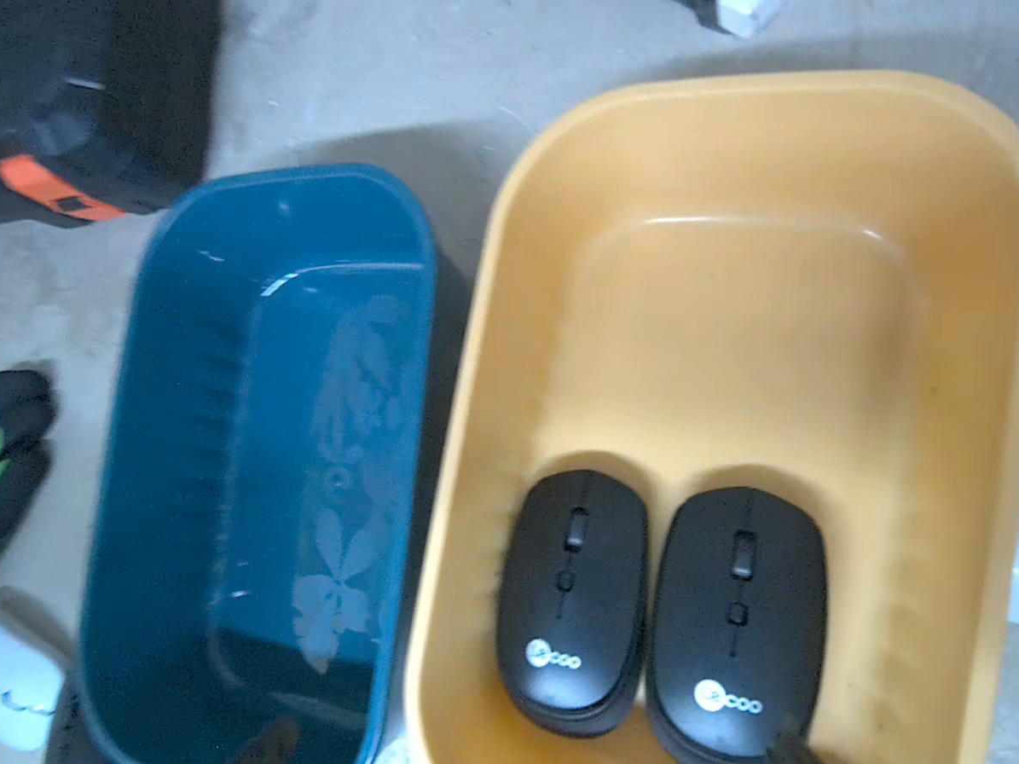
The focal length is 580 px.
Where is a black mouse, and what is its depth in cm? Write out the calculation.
Pixel: (575, 562)
Opposite edges: (499, 598), (644, 607)
Apparent size = sqrt((644 - 499)**2 + (607 - 598)**2) = 145 px
Physical size ~ 5.6 cm
Distance from the camera = focal length * physical size / apparent size = 580 * 5.6 / 145 = 22.4 cm
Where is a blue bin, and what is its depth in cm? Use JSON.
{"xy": [262, 452], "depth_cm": 31.4}
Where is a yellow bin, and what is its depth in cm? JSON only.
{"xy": [762, 288], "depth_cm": 23.1}
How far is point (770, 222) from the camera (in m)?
0.232
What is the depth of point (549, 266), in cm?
23.4
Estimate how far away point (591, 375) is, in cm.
25.0
